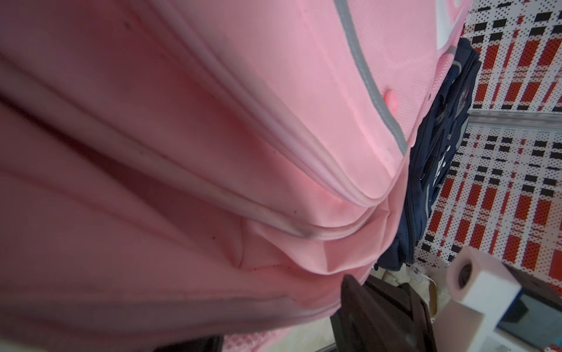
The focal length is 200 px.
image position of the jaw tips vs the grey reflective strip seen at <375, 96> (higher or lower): Lower.
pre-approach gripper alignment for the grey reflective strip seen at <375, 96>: Right: 0.05 meters, up: 0.07 meters.
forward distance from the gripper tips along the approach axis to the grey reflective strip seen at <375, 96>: 0.05 meters.
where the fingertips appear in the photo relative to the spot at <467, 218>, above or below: Below.
